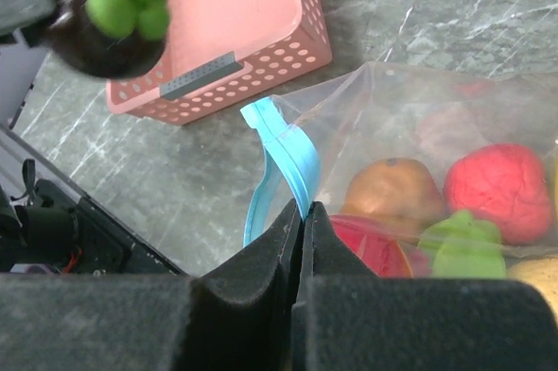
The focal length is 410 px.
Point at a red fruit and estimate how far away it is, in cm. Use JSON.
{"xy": [362, 229], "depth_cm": 24.7}
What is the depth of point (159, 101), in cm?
36.5
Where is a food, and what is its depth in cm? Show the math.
Position in the image: (496, 187)
Opposite edges: (448, 207), (545, 186)
Size in the image = √((545 − 448)² + (207 − 186)²) = 99 px
Actual size ≈ 5.6 cm
Depth = focal length × actual size ÷ size in the image = 410 × 5.6 ÷ 99 = 23.2 cm
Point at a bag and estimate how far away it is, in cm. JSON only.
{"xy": [532, 177], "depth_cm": 24.0}
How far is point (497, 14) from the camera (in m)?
0.328
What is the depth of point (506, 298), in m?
0.032
